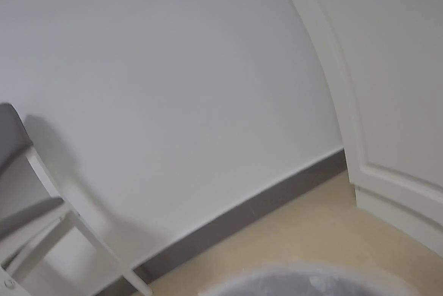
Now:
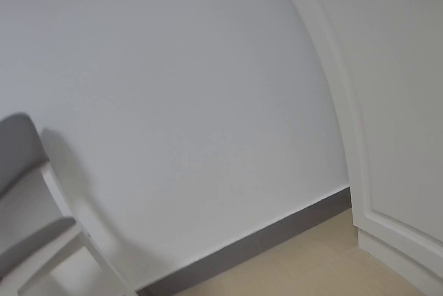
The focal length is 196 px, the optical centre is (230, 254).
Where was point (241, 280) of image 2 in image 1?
[238, 249]
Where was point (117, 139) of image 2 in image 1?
[100, 115]
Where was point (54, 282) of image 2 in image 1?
[50, 268]
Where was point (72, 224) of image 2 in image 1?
[60, 203]
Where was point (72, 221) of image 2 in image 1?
[60, 201]
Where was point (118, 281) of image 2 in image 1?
[113, 260]
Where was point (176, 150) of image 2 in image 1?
[160, 119]
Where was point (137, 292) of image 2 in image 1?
[134, 270]
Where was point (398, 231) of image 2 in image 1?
[397, 182]
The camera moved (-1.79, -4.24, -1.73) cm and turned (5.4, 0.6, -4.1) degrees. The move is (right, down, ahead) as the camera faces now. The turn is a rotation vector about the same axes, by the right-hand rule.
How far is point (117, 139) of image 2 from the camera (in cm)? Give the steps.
In image 1: (100, 115)
Lens distortion: too large to triangulate
Depth by eye ≈ 44.7 cm
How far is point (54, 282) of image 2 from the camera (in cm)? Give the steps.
In image 1: (50, 268)
Lens distortion: too large to triangulate
Depth by eye ≈ 56.9 cm
